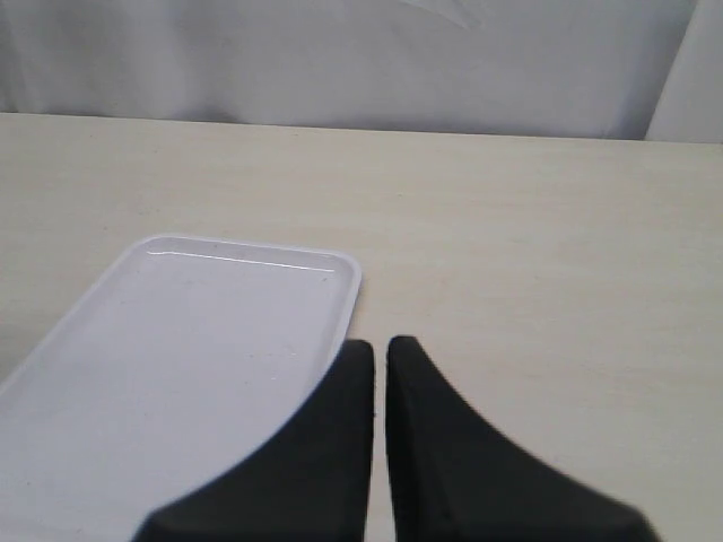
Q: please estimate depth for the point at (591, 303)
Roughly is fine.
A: 43cm
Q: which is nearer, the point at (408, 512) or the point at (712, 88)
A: The point at (408, 512)
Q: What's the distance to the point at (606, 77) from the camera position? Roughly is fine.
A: 65cm
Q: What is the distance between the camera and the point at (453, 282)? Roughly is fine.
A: 45cm
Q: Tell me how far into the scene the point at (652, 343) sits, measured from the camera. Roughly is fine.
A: 40cm
